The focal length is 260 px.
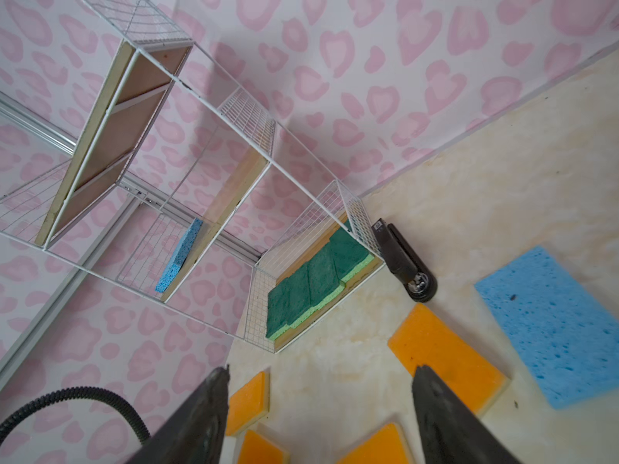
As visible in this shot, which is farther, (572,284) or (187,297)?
(187,297)

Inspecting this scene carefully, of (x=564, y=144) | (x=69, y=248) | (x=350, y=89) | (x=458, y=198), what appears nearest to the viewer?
(x=564, y=144)

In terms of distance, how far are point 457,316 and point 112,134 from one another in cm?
47.2

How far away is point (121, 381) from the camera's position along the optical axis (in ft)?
2.06

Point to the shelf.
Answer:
[238,188]

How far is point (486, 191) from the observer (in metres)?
0.35

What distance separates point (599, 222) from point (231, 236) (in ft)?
2.79

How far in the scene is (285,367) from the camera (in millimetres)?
502

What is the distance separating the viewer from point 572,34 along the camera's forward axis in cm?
33.7

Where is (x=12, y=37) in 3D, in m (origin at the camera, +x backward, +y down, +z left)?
(-0.534, -0.357, 0.581)

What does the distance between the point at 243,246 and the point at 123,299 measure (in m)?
0.36

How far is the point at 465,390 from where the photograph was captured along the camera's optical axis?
0.25m

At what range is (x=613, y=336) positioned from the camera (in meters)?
0.19

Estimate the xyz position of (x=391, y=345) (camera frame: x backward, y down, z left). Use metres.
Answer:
(-0.329, 0.136, -0.106)

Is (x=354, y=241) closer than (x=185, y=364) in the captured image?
Yes

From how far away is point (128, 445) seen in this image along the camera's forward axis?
1.969 feet

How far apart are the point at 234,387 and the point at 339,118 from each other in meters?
0.60

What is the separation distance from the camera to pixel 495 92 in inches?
16.08
